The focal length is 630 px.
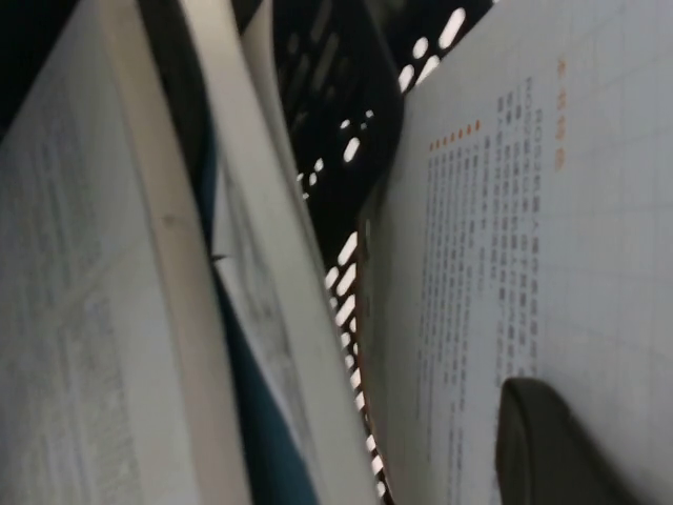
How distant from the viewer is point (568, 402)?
0.094m

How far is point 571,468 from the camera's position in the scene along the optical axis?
80 mm

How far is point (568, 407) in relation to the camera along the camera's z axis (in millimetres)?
101

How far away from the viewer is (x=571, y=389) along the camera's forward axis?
94 millimetres
